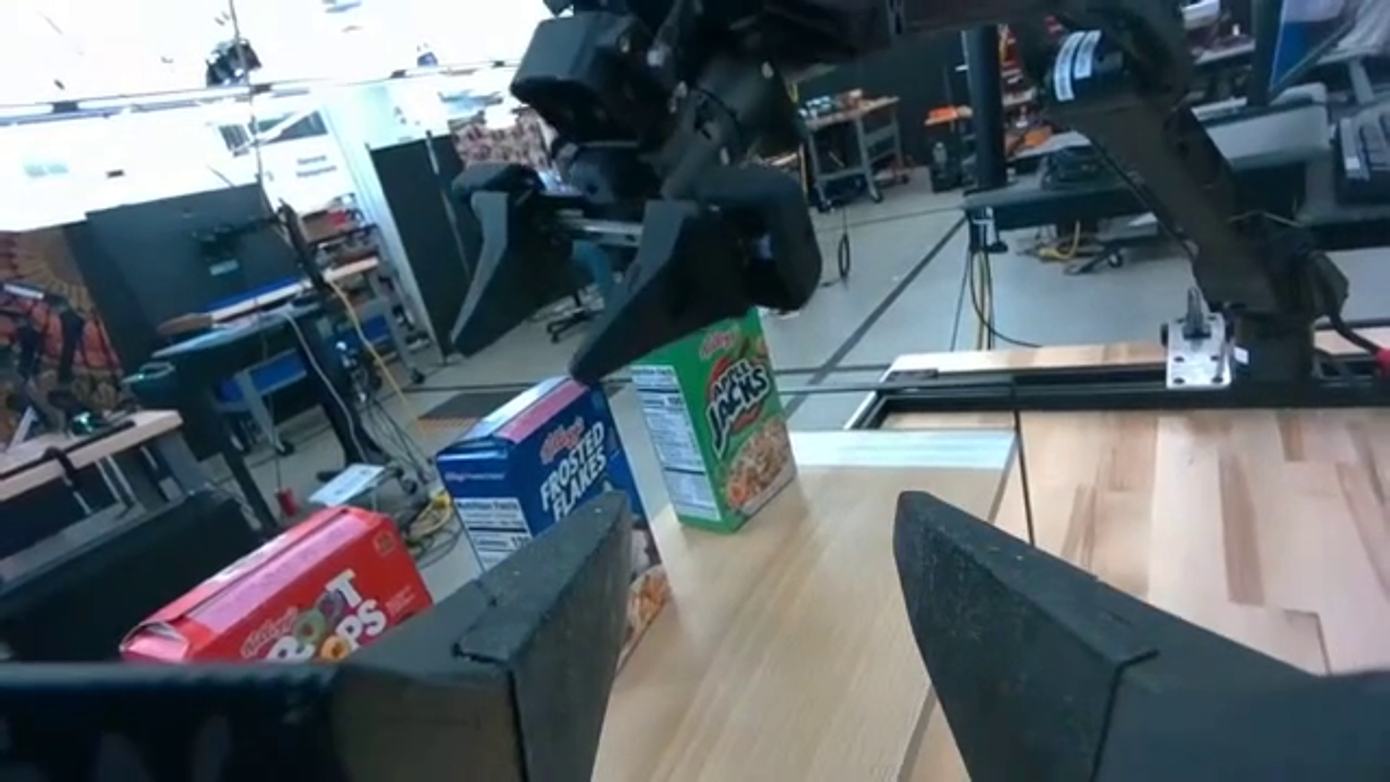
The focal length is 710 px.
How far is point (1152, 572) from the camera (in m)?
0.488
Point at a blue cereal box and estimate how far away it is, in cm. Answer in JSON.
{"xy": [537, 457], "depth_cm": 29.0}
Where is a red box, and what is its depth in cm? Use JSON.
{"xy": [311, 596], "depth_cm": 22.0}
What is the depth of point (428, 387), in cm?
483.7
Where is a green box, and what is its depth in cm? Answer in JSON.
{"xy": [706, 381], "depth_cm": 38.4}
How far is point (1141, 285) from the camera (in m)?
3.320
